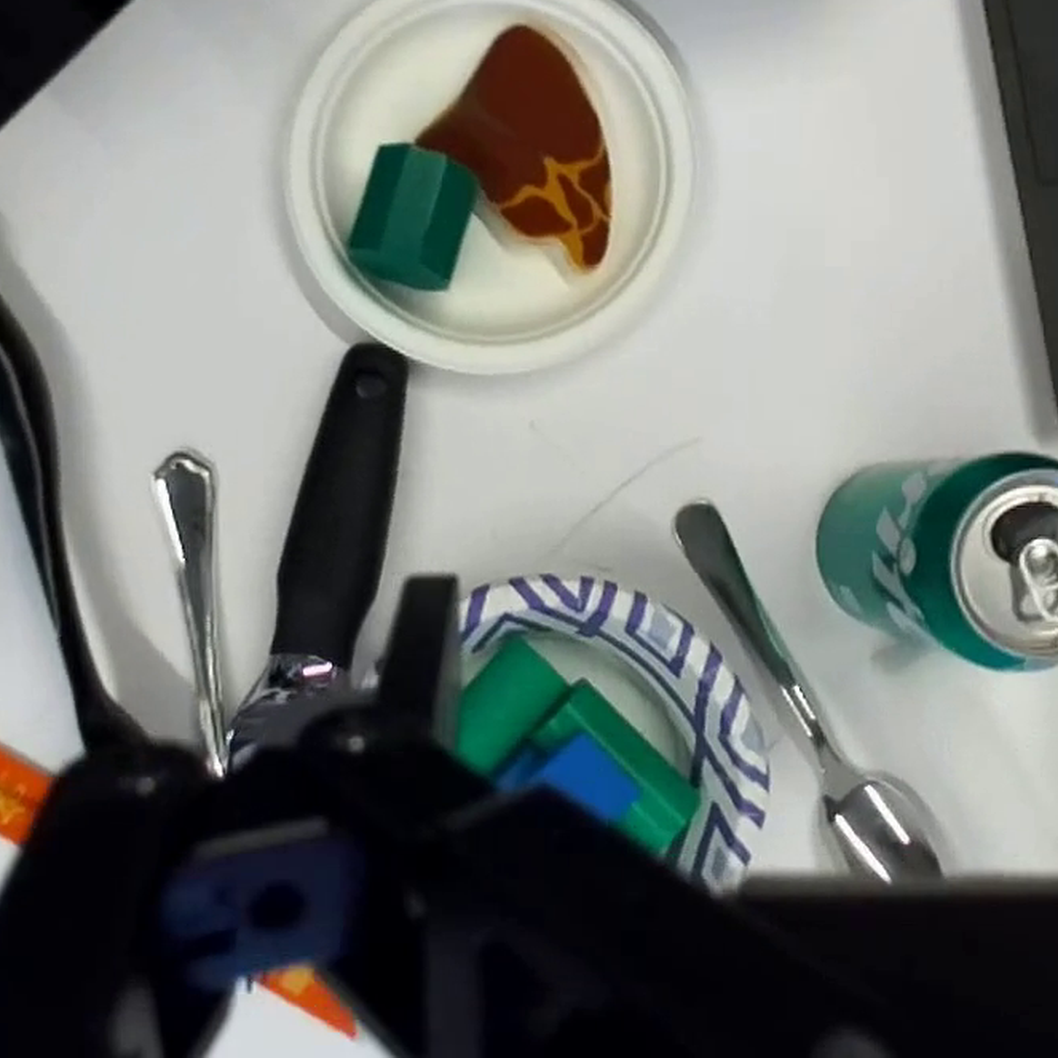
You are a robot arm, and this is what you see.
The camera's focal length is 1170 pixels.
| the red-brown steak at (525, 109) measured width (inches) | 2.7 |
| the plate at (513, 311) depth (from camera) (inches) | 17.4 |
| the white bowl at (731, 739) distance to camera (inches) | 16.0 |
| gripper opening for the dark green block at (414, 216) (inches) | 1.5 |
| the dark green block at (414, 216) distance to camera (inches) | 15.8 |
